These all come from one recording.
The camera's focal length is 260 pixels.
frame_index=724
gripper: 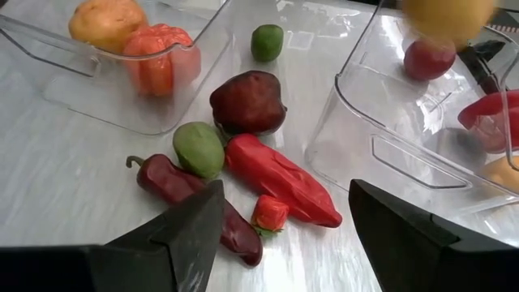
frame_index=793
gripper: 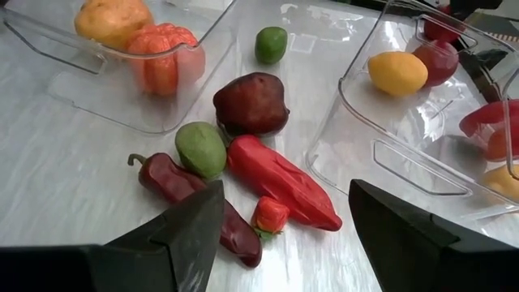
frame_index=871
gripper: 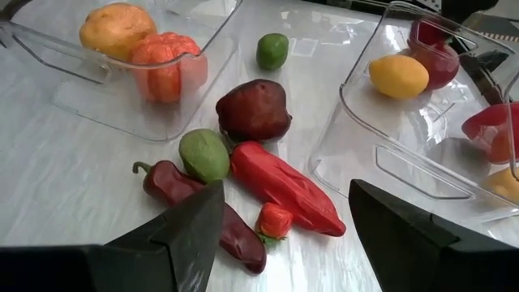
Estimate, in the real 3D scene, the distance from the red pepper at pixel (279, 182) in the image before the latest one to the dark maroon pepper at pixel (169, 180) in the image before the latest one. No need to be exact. 0.09 meters
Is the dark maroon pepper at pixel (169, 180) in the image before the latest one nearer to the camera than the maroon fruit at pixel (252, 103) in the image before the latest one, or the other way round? the dark maroon pepper
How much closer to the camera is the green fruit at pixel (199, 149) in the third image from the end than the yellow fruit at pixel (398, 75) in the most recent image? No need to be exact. 0.12 meters
